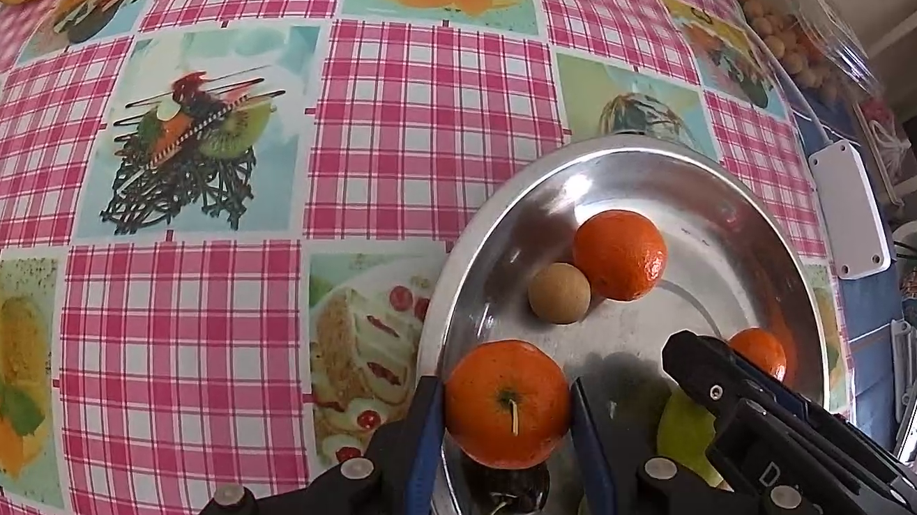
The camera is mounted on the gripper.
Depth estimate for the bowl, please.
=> 8.8 inches.
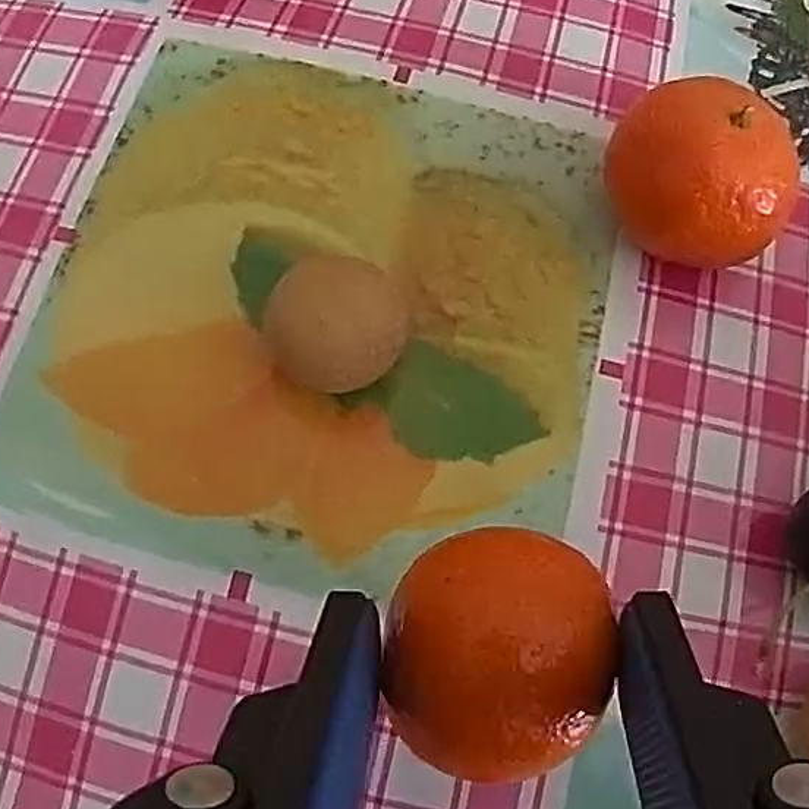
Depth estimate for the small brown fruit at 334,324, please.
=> 6.1 inches.
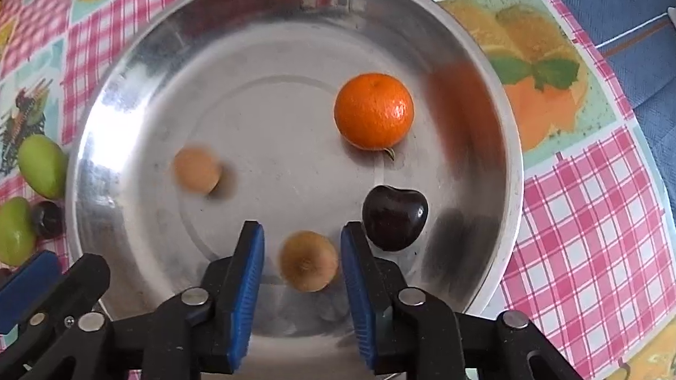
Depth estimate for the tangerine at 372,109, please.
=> 5.8 inches.
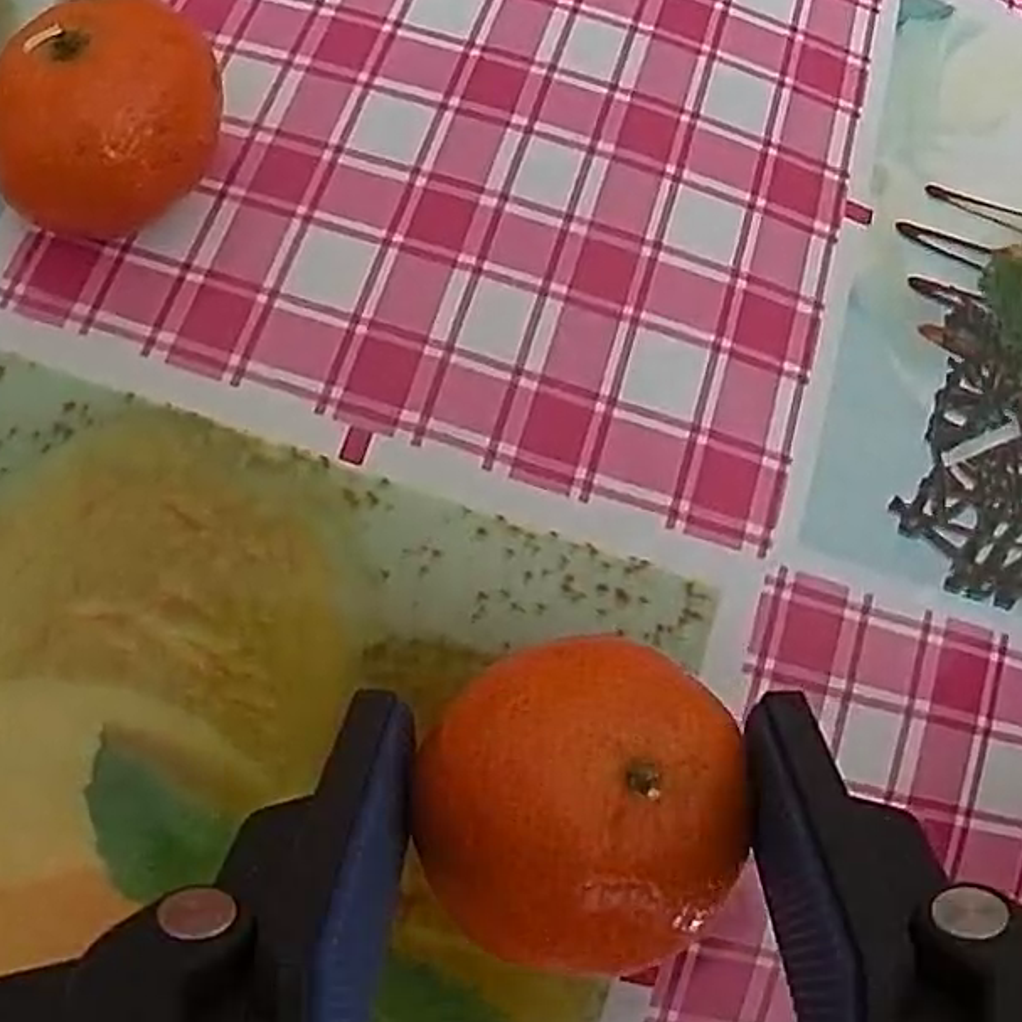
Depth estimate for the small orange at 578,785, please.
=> 4.0 inches.
